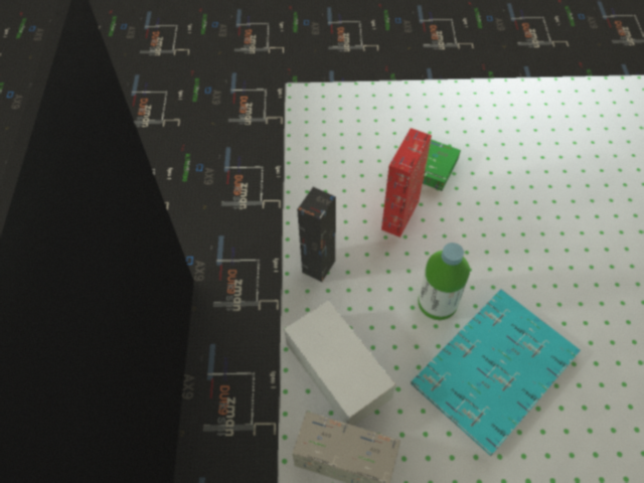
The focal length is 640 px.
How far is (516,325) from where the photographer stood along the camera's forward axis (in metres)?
1.009

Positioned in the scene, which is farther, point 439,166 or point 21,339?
point 439,166

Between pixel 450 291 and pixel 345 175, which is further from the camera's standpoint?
pixel 345 175

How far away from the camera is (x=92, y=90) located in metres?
1.164

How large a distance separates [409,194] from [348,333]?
0.796 ft

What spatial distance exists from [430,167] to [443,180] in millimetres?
36

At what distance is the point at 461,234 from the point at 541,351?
0.242m

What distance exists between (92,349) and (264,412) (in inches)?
30.43

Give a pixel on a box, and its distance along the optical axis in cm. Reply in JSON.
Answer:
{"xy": [405, 181], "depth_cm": 98.4}

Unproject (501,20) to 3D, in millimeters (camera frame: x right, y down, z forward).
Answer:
(751, -924, 2685)

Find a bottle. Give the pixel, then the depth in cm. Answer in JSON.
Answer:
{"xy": [444, 282], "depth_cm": 93.3}

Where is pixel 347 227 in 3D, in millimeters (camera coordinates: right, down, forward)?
(45, -24, 1126)

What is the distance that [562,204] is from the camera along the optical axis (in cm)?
114.7

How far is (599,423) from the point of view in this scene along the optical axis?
3.076 ft

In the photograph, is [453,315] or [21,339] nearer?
[21,339]

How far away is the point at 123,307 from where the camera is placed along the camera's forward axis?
1318mm

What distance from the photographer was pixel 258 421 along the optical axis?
179.7 cm

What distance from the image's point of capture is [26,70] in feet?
8.403

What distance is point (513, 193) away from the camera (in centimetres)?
116.1
